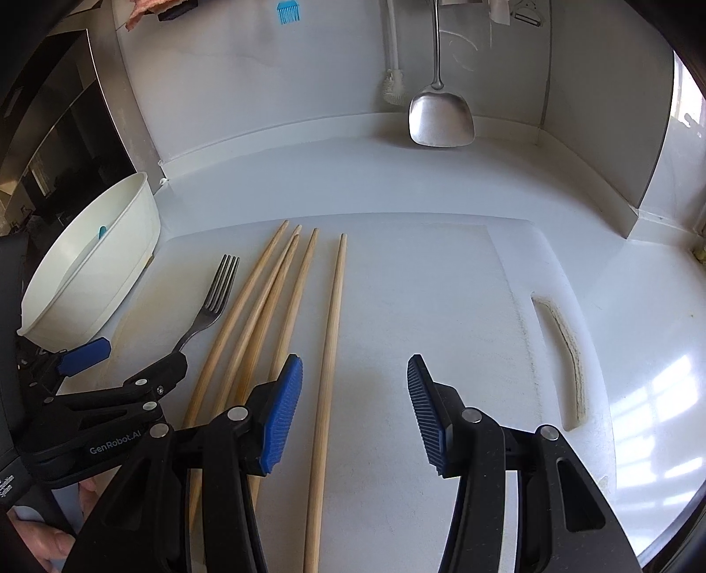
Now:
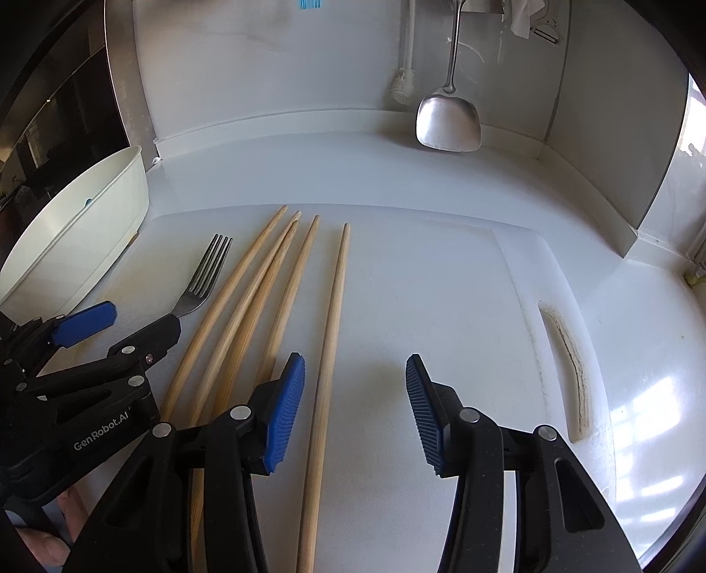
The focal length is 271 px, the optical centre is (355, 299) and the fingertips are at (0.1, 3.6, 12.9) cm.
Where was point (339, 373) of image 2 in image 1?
[339, 374]
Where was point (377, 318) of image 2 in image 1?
[373, 321]
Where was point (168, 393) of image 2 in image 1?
[191, 402]
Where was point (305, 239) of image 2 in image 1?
[306, 252]
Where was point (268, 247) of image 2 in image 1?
[273, 262]
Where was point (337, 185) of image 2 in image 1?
[335, 195]
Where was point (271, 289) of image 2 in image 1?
[277, 301]
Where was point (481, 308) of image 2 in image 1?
[475, 304]
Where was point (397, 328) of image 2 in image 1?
[396, 331]
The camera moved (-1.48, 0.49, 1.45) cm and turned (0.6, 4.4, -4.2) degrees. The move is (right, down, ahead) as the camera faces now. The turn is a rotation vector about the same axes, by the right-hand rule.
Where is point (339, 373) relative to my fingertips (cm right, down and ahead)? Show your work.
Same point in image 1: (339, 374)
Lens distortion: small
Without the rotation = (339, 374) rotated by (-0.6, -4.4, 4.2) degrees = (312, 376)
Parallax in x = 312 - 339 = -27 px
Pixels from centre = 312 - 355 = -43 px
Depth = (focal length * move right - pixels from centre * move ahead) / parallax = (271 * (-1.48) - (-43) * 1.45) / (-27) = (-401.08 - (-62.35)) / (-27) = -338.73 / (-27) = 12.5 cm
Right of the camera = (x - centre x) * depth / focal length = (339 - 355) * 12.5 / 271 = -0.7 cm
Down from the camera = (y - centre y) * depth / focal length = (373 - 299) * 12.5 / 271 = 3.4 cm
From the fingertips = (right, down, depth) - fingertips = (-0.7, 3.4, 12.5) - (0.1, 3.6, 12.9) = (-0.8, -0.2, -0.4) cm
Would closing now pinch that exact spot? yes
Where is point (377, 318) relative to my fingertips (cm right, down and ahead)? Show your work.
Same point in image 1: (373, 321)
Lens distortion: small
Without the rotation = (373, 321) rotated by (-0.6, -4.4, 4.2) degrees = (350, 324)
Parallax in x = 350 - 377 = -27 px
Pixels from centre = 350 - 355 = -5 px
Depth = (focal length * move right - pixels from centre * move ahead) / parallax = (271 * (-1.48) - (-5) * 1.45) / (-27) = (-401.08 - (-7.25)) / (-27) = -393.83 / (-27) = 14.6 cm
Right of the camera = (x - centre x) * depth / focal length = (377 - 355) * 14.6 / 271 = 1.2 cm
Down from the camera = (y - centre y) * depth / focal length = (318 - 299) * 14.6 / 271 = 1.0 cm
From the fingertips = (right, down, depth) - fingertips = (1.2, 1.0, 14.6) - (0.1, 3.6, 12.9) = (1.1, -2.6, 1.7) cm
Would closing now pinch that exact spot? no
